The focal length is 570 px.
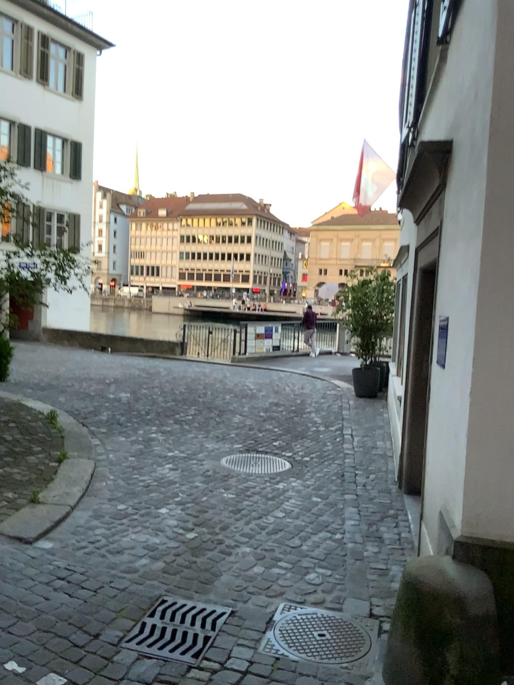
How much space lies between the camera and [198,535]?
379 cm

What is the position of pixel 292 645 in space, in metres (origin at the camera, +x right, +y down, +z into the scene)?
(0.17, 1.43, 2.63)

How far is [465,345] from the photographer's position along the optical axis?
2459 millimetres

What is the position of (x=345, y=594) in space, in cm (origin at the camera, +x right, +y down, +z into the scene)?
(50, 144, 316)

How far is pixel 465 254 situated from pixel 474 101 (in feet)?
2.16

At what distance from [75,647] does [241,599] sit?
0.92 m

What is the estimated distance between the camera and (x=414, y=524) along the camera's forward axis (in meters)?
4.18

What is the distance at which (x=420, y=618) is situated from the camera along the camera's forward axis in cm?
225

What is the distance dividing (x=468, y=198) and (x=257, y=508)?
9.32 feet

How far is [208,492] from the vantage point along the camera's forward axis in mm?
4617

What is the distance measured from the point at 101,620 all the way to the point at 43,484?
190 centimetres

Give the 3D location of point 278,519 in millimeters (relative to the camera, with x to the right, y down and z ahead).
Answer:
(165, 1357, 4191)

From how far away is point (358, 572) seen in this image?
3.43 metres

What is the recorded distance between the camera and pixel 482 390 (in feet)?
7.62

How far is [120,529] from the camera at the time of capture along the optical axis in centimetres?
374

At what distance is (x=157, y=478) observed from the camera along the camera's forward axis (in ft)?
15.8

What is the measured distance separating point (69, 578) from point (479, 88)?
3104mm
